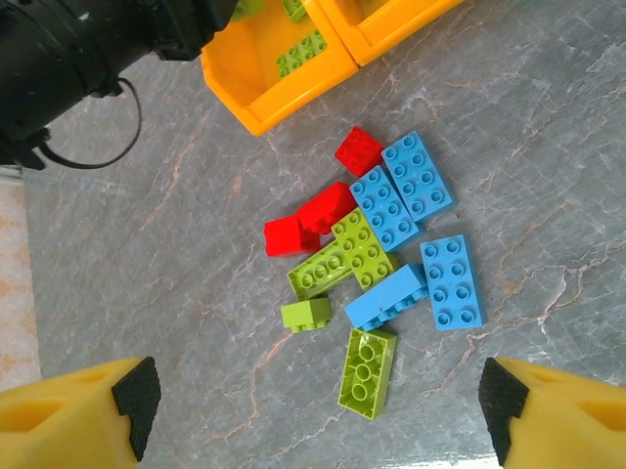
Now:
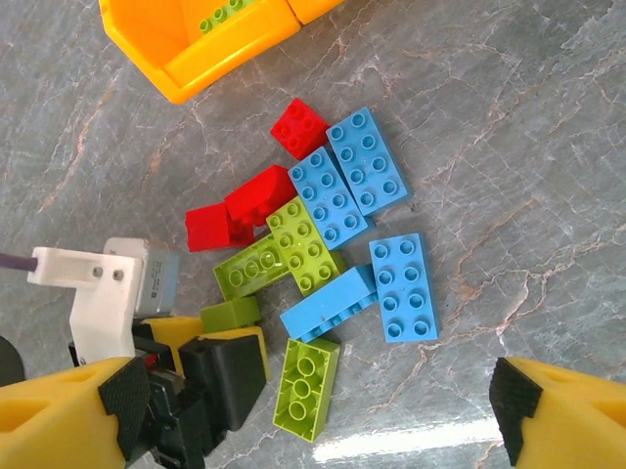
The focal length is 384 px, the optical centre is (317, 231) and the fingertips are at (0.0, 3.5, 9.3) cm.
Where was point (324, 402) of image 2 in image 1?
[383, 385]
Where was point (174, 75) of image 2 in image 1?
[256, 113]
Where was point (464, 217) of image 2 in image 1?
[504, 221]
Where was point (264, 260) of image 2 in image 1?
[330, 263]
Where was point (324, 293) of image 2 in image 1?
[381, 287]
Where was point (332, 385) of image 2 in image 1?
[389, 372]
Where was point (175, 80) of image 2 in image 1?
[257, 117]
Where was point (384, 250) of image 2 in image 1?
[433, 250]
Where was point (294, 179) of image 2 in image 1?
[355, 193]
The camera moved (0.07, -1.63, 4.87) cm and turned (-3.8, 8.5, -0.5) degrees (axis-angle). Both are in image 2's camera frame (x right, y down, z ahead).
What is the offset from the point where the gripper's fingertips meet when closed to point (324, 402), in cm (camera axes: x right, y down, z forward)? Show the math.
In image 1: (383, 385)
Lens distortion: small
Corrected for the turn = (383, 385) rotated by (3.8, -8.5, 0.5) degrees = (323, 355)
Parallax in y = 355 - 402 = -47 px
Pixels from centre = 355 - 231 = 124 px
Depth = (focal length × move down - pixels from centre × move ahead) / parallax = (384 × (-1.63) - 124 × 4.87) / (-47) = (-625.92 - 603.88) / (-47) = -1229.8 / (-47) = 26.2 cm
Right of the camera = (x - centre x) × depth / focal length = (324 - 317) × 26.2 / 384 = 0.5 cm
Down from the camera = (y - centre y) × depth / focal length = (402 - 231) × 26.2 / 384 = 11.7 cm
From the fingertips = (right, down, depth) - fingertips = (0.5, 11.7, 26.2) - (0.0, 3.5, 9.3) = (0.5, 8.2, 16.9) cm
Would the fingertips close on that exact spot? no
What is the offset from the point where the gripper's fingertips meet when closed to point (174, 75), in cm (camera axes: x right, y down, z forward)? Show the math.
In image 1: (256, 113)
Lens distortion: small
Corrected for the turn = (256, 113) rotated by (3.8, -8.5, 0.5) degrees = (195, 79)
Parallax in x = 195 - 174 = 21 px
Pixels from centre = 195 - 317 = -122 px
Depth = (focal length × move right - pixels from centre × move ahead) / parallax = (384 × 0.07 - (-122) × 4.87) / 21 = (26.88 - (-594.14)) / 21 = 621.02 / 21 = 29.6 cm
Right of the camera = (x - centre x) × depth / focal length = (174 - 317) × 29.6 / 384 = -11.0 cm
Down from the camera = (y - centre y) × depth / focal length = (75 - 231) × 29.6 / 384 = -12.0 cm
From the fingertips = (right, down, depth) - fingertips = (-11.0, -12.0, 29.6) - (0.0, 3.5, 9.3) = (-11.0, -15.5, 20.3) cm
Would the fingertips close on that exact spot? no
